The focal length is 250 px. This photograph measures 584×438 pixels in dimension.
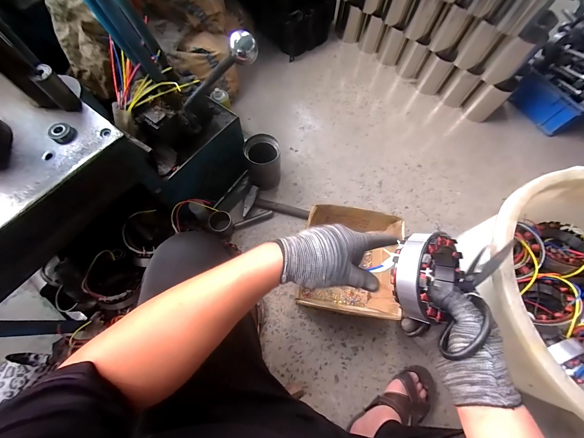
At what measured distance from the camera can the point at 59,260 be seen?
0.671m

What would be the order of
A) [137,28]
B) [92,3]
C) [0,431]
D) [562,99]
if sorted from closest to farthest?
[0,431], [92,3], [137,28], [562,99]

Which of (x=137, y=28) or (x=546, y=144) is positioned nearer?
(x=137, y=28)

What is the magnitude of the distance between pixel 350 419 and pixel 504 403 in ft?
1.852

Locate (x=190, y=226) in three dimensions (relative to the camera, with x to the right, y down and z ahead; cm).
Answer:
(-32.3, 2.3, 79.3)

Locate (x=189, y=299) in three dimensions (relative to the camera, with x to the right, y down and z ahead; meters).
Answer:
(-0.120, 0.094, 0.292)

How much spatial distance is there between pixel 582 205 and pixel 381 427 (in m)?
0.634

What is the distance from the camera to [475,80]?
1016 mm

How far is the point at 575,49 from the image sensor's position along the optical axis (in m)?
0.932

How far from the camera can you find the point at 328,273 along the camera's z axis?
11.94 inches

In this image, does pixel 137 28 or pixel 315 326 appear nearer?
pixel 137 28

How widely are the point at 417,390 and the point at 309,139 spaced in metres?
0.920

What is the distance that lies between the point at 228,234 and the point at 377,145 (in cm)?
70.4

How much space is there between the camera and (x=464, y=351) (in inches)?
10.98

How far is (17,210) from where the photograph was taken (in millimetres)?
424

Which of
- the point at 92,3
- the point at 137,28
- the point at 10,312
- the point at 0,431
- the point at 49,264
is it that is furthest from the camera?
the point at 10,312

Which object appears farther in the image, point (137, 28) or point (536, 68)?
point (536, 68)

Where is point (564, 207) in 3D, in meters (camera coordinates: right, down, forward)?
(0.547, -0.022, 0.502)

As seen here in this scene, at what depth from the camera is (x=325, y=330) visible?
0.766 m

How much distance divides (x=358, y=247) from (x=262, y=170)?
63.5 cm

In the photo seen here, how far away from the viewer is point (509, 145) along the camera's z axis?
110.4cm

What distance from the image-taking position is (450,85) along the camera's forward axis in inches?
43.00

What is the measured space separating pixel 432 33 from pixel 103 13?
3.717 feet
